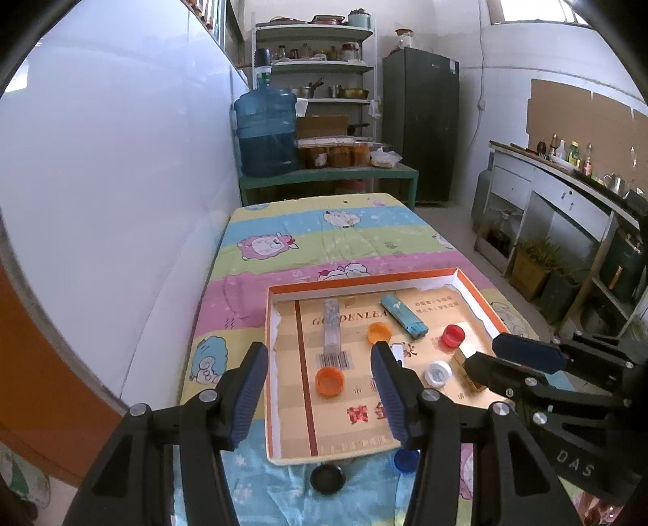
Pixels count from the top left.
Ranking the black cap at [327, 478] and the tabletop at [365, 239] by distance from the camera, which comes out farther? -> the tabletop
Find the distance between the spot at pixel [402, 198] and the camera. -> 2.038 meters
whether the spot at pixel [327, 236] is farther from the viewer than the spot at pixel [138, 175]
Reply YES or NO. -> YES
